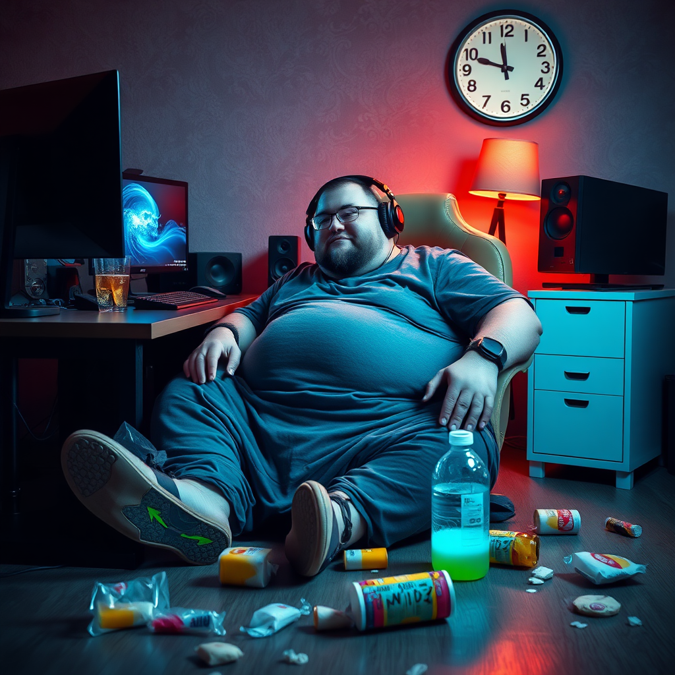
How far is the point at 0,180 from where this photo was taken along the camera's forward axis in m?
1.49

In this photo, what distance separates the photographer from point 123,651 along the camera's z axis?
1.03m

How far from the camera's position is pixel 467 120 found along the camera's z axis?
2594mm

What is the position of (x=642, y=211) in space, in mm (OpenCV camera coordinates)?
(1080, -447, 2303)

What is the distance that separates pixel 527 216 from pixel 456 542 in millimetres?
1657

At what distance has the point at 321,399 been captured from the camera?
1.57 m

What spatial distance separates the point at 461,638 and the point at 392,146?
2017 millimetres

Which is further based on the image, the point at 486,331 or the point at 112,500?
the point at 486,331

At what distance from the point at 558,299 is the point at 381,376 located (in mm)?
865

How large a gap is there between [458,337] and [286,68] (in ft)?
5.08

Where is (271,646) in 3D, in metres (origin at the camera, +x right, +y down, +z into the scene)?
(-0.11, 0.50, 1.04)

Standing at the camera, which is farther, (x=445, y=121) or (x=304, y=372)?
(x=445, y=121)

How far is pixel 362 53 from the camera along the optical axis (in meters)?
2.62

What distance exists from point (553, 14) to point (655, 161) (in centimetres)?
69

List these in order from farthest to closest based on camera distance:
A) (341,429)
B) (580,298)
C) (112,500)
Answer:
(580,298)
(341,429)
(112,500)

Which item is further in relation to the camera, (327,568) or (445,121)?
(445,121)

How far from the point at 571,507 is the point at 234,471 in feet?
3.24

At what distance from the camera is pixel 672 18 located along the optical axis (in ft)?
7.93

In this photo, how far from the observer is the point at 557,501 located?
189 centimetres

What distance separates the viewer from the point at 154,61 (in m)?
2.75

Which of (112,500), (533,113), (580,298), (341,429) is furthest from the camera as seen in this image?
(533,113)

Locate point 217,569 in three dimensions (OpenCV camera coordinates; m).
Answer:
(-0.25, 0.48, 1.36)

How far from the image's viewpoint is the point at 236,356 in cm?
170
